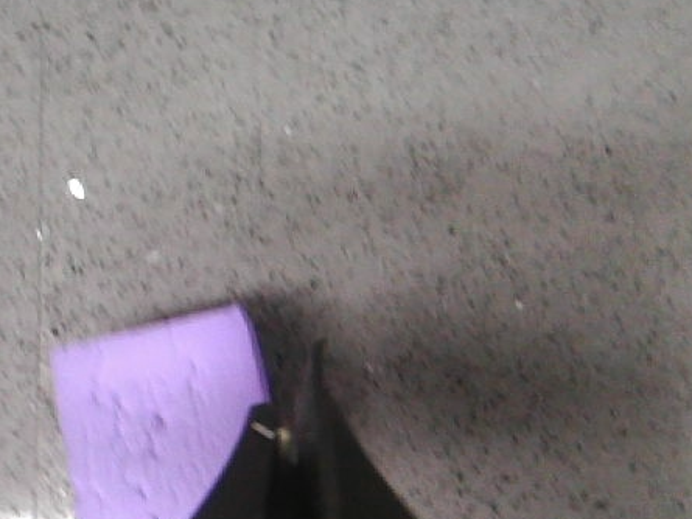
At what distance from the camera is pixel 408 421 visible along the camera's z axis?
0.918 feet

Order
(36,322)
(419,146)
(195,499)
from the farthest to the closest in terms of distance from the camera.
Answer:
1. (419,146)
2. (36,322)
3. (195,499)

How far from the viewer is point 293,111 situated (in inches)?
11.70

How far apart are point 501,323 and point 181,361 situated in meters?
0.125

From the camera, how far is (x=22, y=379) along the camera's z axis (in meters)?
0.272

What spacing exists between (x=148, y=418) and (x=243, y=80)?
143 mm

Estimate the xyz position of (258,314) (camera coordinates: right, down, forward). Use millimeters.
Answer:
(-32, 20, 282)

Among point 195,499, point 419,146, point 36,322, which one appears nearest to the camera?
point 195,499

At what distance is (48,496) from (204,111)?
0.503 ft

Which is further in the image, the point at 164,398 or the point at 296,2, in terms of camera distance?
the point at 296,2

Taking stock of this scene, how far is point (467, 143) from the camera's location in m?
0.300

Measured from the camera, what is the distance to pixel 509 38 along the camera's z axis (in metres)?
0.309

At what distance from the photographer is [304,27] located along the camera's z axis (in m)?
0.304

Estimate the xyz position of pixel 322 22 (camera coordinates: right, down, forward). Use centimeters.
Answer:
(-0.9, -9.4, 30.5)

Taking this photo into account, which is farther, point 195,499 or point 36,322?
point 36,322

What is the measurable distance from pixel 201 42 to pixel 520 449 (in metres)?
0.195

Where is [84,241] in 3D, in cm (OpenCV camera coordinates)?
(-9.8, -0.7, 28.2)

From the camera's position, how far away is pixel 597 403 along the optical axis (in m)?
0.286

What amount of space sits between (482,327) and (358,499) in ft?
0.685

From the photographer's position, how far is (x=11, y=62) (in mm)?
293

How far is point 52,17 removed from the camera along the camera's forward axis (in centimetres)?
29.7

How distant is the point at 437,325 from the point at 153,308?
0.346ft
